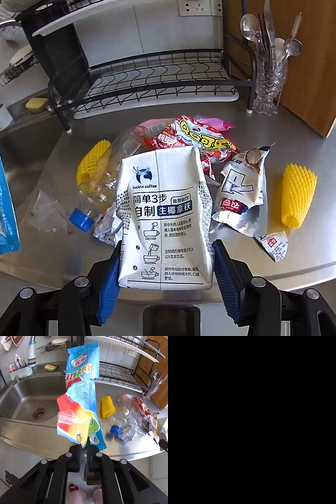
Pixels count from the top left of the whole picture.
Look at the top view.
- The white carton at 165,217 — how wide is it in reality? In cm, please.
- 5.0 centimetres
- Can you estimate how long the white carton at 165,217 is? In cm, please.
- 7.7 centimetres
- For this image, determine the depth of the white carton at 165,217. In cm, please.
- 10.5 centimetres
